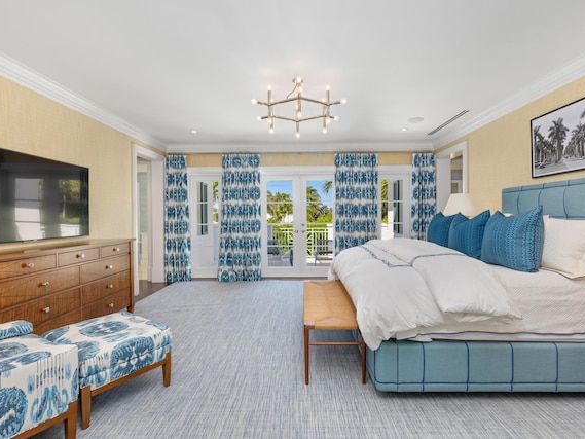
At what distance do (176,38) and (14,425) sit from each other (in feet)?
8.10

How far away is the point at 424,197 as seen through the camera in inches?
208

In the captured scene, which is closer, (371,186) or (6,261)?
(6,261)

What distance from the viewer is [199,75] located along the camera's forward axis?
2.79m

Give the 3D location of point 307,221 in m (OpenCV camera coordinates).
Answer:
(0.30, 0.04, 5.62)

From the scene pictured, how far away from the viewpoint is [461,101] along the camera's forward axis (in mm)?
3421

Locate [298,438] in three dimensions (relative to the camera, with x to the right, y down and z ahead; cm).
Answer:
(3, 117, 157)

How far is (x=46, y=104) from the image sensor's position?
3.00m

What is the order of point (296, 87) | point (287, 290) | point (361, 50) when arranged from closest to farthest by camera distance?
point (361, 50)
point (296, 87)
point (287, 290)

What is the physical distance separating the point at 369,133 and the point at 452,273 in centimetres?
337

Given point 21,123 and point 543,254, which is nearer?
point 543,254

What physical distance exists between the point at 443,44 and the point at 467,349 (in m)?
2.24

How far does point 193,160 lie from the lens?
5572mm

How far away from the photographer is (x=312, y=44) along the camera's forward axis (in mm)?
2248

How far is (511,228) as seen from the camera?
2.17m

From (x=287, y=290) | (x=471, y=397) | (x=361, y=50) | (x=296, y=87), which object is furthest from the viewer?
(x=287, y=290)

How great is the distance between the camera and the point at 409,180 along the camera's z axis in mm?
5434

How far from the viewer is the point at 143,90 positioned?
3.16 m

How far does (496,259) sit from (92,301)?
12.1 ft

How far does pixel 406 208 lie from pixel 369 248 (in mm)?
2727

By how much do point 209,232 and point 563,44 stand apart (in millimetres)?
5400

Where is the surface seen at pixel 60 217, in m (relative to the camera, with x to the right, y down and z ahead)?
(-2.33, -0.02, 3.01)
